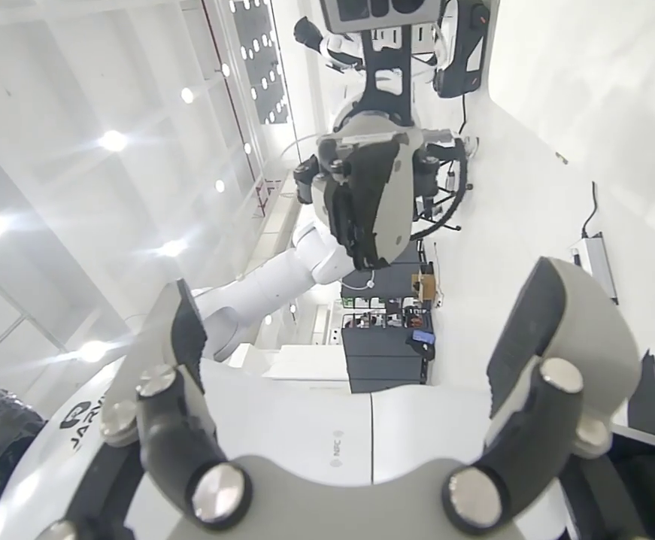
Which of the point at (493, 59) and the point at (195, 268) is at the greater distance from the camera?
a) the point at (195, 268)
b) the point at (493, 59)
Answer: a) the point at (195, 268)
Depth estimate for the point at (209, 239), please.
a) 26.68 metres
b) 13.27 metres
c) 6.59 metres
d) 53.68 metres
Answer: c) 6.59 metres
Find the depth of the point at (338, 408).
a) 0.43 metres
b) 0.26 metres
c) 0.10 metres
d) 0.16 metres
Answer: a) 0.43 metres
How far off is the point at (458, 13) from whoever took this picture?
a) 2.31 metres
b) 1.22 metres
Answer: a) 2.31 metres
